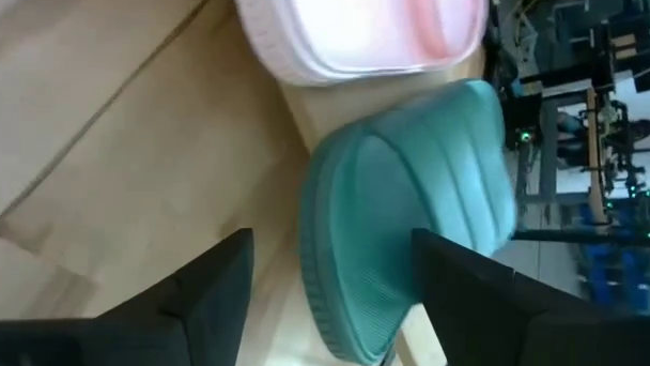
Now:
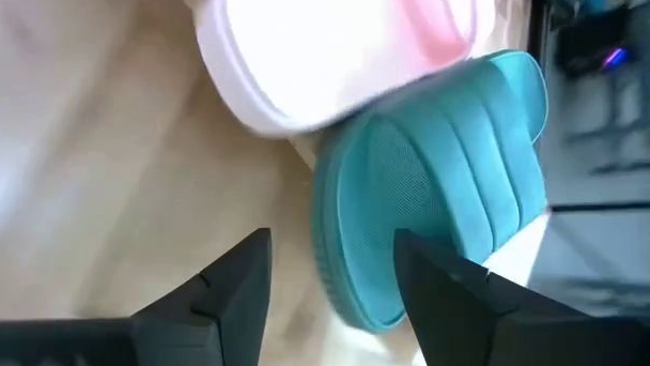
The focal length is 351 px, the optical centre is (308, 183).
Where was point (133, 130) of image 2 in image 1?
[111, 40]
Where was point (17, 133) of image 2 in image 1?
out of view
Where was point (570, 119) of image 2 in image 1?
hidden
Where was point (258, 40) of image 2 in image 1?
out of view
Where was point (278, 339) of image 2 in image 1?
hidden
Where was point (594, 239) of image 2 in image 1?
hidden
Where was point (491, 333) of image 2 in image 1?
on the gripper
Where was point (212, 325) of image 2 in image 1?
on the gripper
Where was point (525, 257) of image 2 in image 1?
hidden
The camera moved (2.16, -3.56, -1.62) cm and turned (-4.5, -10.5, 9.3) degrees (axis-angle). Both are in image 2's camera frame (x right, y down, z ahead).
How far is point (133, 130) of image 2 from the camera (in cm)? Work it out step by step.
Same point in image 1: (111, 40)
Lens distortion: small
Without the rotation = (111, 40) rotated by (4.5, 10.5, -9.3) degrees = (163, 48)
Parallax in y = 48 - 130 = -82 px
Pixels from centre = 48 - 183 = -135 px
Depth = (focal length * move down - pixels from centre * move ahead) / parallax = (351 * (-3.56) - (-135) * (-1.62)) / (-82) = (-1249.56 - 218.7) / (-82) = -1468.26 / (-82) = 17.9 cm
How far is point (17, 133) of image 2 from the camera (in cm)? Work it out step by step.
Same point in image 1: out of view, so can't triangulate
Depth ≈ 15.1 cm
